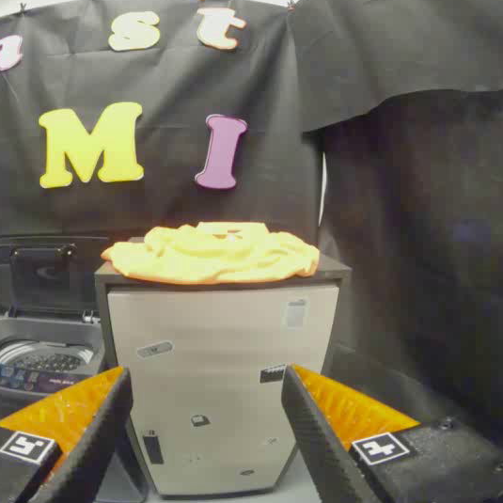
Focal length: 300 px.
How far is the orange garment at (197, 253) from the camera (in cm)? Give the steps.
True span ≈ 32.9 cm
Edges: (102, 257), (317, 249)
Span in pixels = √((317 - 102)² + (257 - 249)²) = 215 px
Depth = focal length · true span / span in pixels = 300 · 32.9 / 215 = 45.9 cm
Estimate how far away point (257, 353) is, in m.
0.439
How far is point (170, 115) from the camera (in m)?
0.896
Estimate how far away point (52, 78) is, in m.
0.779
